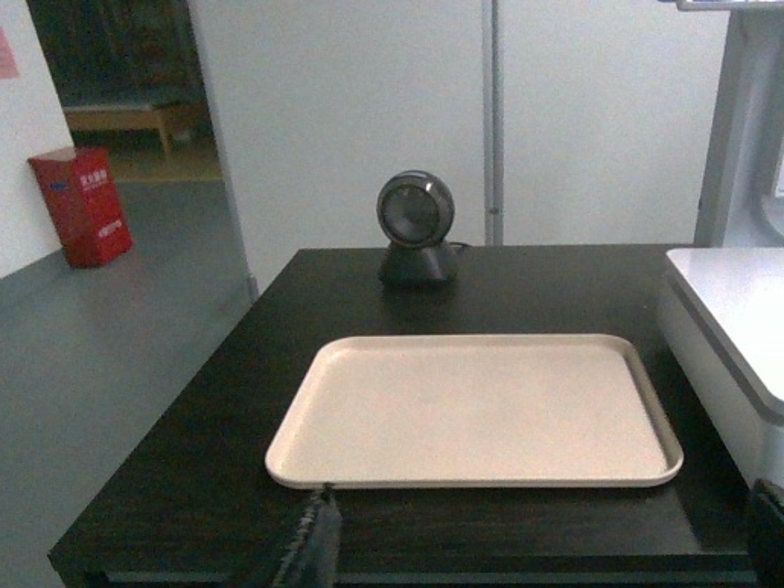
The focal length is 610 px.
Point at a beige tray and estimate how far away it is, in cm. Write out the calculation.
Position in the image: (433, 410)
Edges: (288, 412), (661, 410)
Size in pixels = √((661 − 288)² + (412 − 410)²) = 373 px
True size ≈ 30.2 cm
Depth = focal length × true size ÷ size in pixels = 610 × 30.2 ÷ 373 = 49.4 cm
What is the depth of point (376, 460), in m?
0.45
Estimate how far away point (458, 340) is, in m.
0.61
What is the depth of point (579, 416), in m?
0.50
